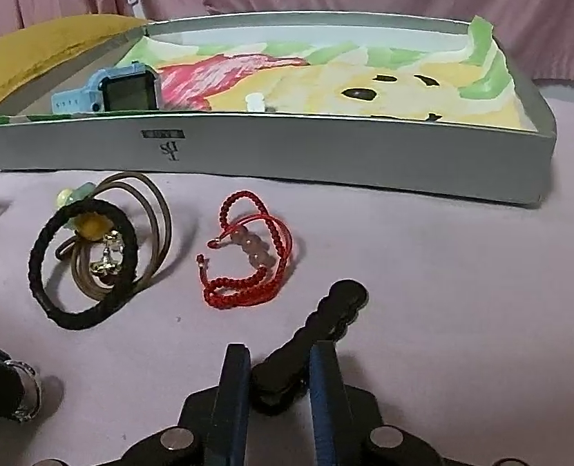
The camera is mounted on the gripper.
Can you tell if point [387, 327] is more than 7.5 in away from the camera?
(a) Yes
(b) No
b
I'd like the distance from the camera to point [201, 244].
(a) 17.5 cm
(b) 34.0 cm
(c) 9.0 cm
a
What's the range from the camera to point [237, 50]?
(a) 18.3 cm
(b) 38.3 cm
b
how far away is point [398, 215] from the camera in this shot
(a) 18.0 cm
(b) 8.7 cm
a
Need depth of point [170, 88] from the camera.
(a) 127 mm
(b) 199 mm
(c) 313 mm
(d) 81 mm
c
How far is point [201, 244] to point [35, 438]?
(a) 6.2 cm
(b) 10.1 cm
b
